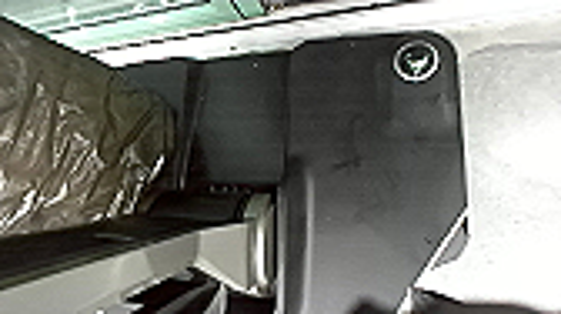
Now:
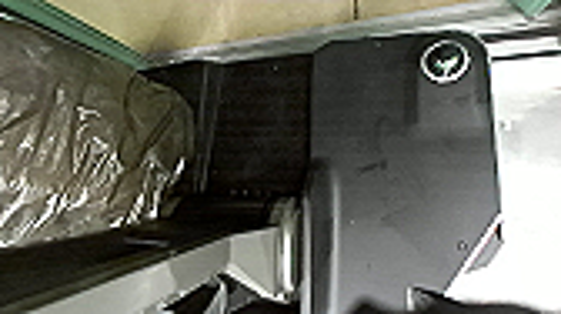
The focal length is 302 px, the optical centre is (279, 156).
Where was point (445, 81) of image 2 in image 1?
[416, 81]
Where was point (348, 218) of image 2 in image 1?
[323, 215]
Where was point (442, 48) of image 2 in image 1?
[413, 48]
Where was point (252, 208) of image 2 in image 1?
[227, 205]
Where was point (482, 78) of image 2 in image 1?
[451, 78]
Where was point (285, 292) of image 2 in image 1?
[258, 285]
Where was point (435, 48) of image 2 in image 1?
[407, 48]
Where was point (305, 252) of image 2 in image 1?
[280, 247]
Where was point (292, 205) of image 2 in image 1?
[266, 201]
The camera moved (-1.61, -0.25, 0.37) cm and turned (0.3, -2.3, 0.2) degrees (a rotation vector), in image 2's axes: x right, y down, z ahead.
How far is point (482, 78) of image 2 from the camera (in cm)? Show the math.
Match in image 1: (451, 78)
Lens distortion: small
With the camera's turn undone = (451, 78) rotated by (-0.3, 2.3, -0.2) degrees = (467, 77)
Parallax in x = 467 - 482 = -15 px
Pixels from centre = 467 - 279 = 188 px
Depth = (focal length · move right - pixels from centre · move ahead) / parallax = (302 · (-1.61) - 188 · 0.37) / (-15) = (-486.22 - 69.56) / (-15) = -555.78 / (-15) = 37.1 cm
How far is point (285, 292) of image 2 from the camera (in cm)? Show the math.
Match in image 1: (258, 285)
Lens distortion: small
With the camera's turn undone = (258, 285) rotated by (-0.3, 2.3, -0.2) degrees = (271, 287)
Parallax in x = 271 - 285 = -14 px
Pixels from centre = 271 - 279 = -8 px
Depth = (focal length · move right - pixels from centre · move ahead) / parallax = (302 · (-1.61) - (-8) · 0.37) / (-14) = (-486.22 - (-2.96)) / (-14) = -483.26 / (-14) = 34.5 cm
